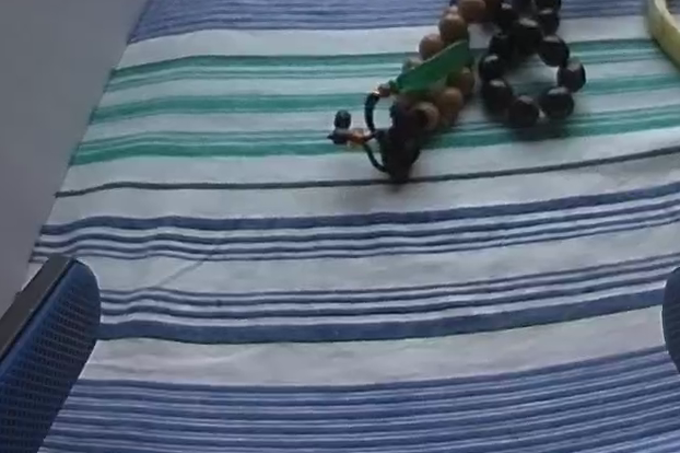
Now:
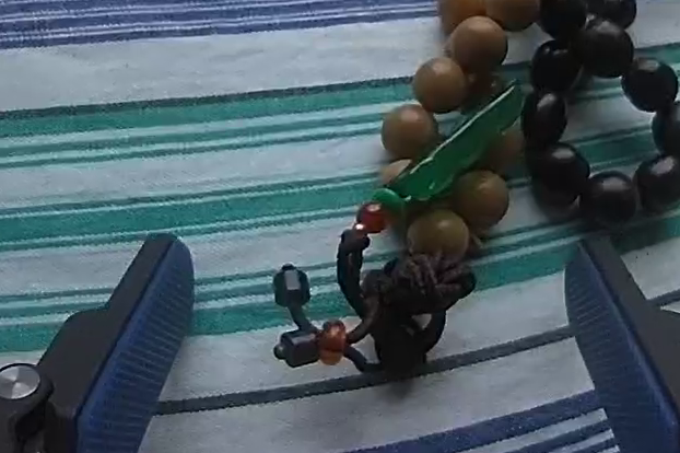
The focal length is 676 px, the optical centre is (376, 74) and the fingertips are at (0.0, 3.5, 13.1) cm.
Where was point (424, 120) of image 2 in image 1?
[421, 60]
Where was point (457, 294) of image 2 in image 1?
[429, 140]
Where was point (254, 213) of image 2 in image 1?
[332, 106]
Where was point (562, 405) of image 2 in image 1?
[484, 208]
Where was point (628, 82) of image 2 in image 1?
[541, 51]
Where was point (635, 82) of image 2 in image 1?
[544, 51]
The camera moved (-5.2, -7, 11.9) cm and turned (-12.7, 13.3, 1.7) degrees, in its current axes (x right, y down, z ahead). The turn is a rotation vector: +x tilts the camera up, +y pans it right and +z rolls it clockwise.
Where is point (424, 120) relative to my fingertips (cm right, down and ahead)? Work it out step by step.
Same point in image 1: (421, 60)
Lens distortion: small
Corrected for the turn = (421, 60) rotated by (12.7, -13.3, -1.7) degrees = (259, -94)
Disparity in y = -94 − 120 = -214 px
Pixels from centre = -94 − 74 = -168 px
Depth = (focal length × move down − pixels from centre × move ahead) / disparity = (676 × (-7) − (-168) × 11.9) / (-214) = (-4732 − (-1999.2)) / (-214) = -2732.8 / (-214) = 12.8 cm
Right of the camera = (x − centre x) × depth / focal length = (424 − 376) × 12.8 / 676 = 0.9 cm
Down from the camera = (y − centre y) × depth / focal length = (120 − 74) × 12.8 / 676 = 0.9 cm
From the fingertips = (right, down, depth) − fingertips = (0.9, 0.9, 12.8) − (0.0, 3.5, 13.1) = (0.9, -2.6, -0.3) cm
Between the fingers? no
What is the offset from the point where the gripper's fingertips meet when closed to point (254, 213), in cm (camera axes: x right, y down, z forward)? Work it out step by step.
Same point in image 1: (332, 106)
Lens distortion: small
Corrected for the turn = (332, 106) rotated by (12.7, -13.3, -1.7) degrees = (165, -44)
Disparity in y = -44 − 213 = -257 px
Pixels from centre = -44 − 74 = -118 px
Depth = (focal length × move down − pixels from centre × move ahead) / disparity = (676 × (-7) − (-118) × 11.9) / (-257) = (-4732 − (-1404.2)) / (-257) = -3327.8 / (-257) = 12.9 cm
Right of the camera = (x − centre x) × depth / focal length = (254 − 376) × 12.9 / 676 = -2.3 cm
Down from the camera = (y − centre y) × depth / focal length = (213 − 74) × 12.9 / 676 = 2.7 cm
From the fingertips = (right, down, depth) − fingertips = (-2.3, 2.7, 12.9) − (0.0, 3.5, 13.1) = (-2.3, -0.8, -0.2) cm
Between the fingers? maybe
